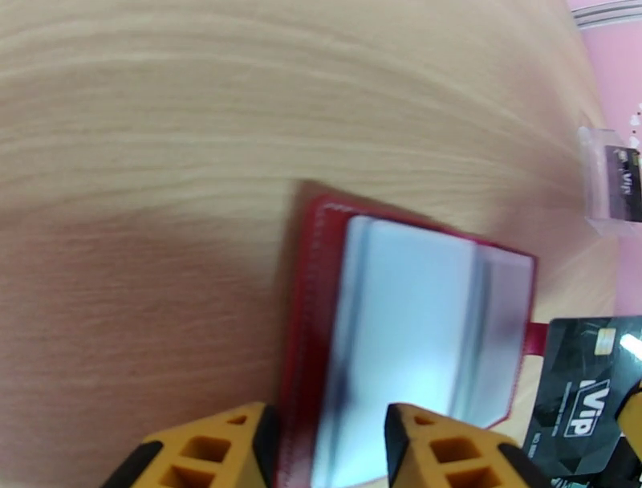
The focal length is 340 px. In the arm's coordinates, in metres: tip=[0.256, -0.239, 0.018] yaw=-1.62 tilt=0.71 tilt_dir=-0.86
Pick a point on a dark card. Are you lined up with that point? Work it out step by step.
Dark card: at (582, 401)
Going straight down, the gripper lands at: (320, 408)
Error right in the image ~ 0.106 m
Error up in the image ~ -0.021 m (as if seen from straight overhead; perspective puts the point's pixel above the landing spot)
Image right, in the arm's axes = (cos(yaw), sin(yaw)) = (cos(-1.62), sin(-1.62)) = (-0.049, -0.999)
Image up, in the arm's axes = (-sin(yaw), cos(yaw)) = (0.999, -0.049)
Move = error right * image right + error up * image up = 0.106 * (-0.049, -0.999) + (-0.021) * (0.999, -0.049) = (-0.026, -0.105) m
Target = tip + move = (0.256, -0.239) + (-0.026, -0.105) = (0.230, -0.344) m
Distance to move = sqrt((-0.026)**2 + (-0.105)**2) = 0.108 m
Lined up (within 0.02 m)? 0.108 >= 0.02, so no
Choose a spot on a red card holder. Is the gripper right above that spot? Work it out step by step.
Red card holder: at (309, 337)
Going straight down, the gripper lands at: (320, 408)
Error right in the image ~ -0.003 m
Error up in the image ~ 0.024 m
Image right, in the arm's axes = (cos(yaw), sin(yaw)) = (cos(-1.62), sin(-1.62)) = (-0.049, -0.999)
Image up, in the arm's axes = (-sin(yaw), cos(yaw)) = (0.999, -0.049)
Move = error right * image right + error up * image up = -0.003 * (-0.049, -0.999) + 0.024 * (0.999, -0.049) = (0.024, 0.002) m
Target = tip + move = (0.256, -0.239) + (0.024, 0.002) = (0.280, -0.237) m
Distance to move = sqrt(0.024**2 + 0.002**2) = 0.024 m
Lined up (within 0.02 m)? 0.024 >= 0.02, so no
